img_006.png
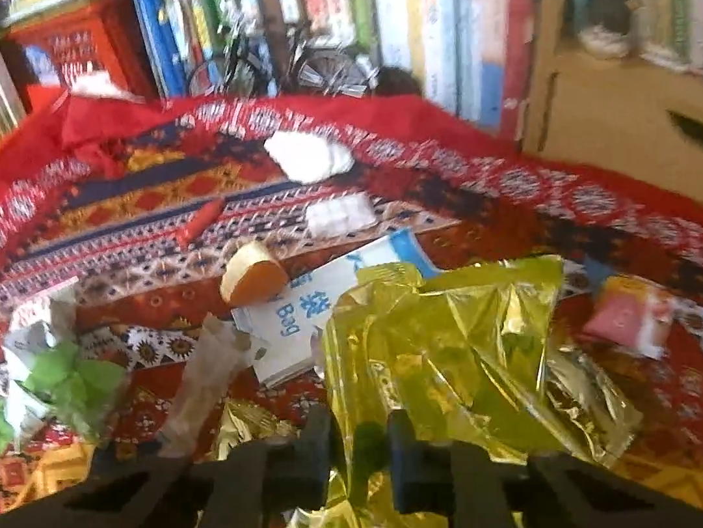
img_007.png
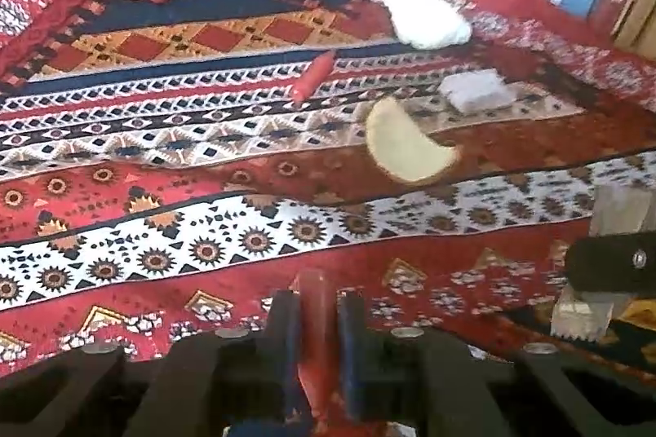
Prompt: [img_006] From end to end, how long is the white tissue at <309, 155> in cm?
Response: 6.3 centimetres

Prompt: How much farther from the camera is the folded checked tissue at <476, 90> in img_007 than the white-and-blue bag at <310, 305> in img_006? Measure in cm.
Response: 7.3 centimetres

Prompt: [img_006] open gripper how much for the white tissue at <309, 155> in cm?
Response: 3.6 centimetres

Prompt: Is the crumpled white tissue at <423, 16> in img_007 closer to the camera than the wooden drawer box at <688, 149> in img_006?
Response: no

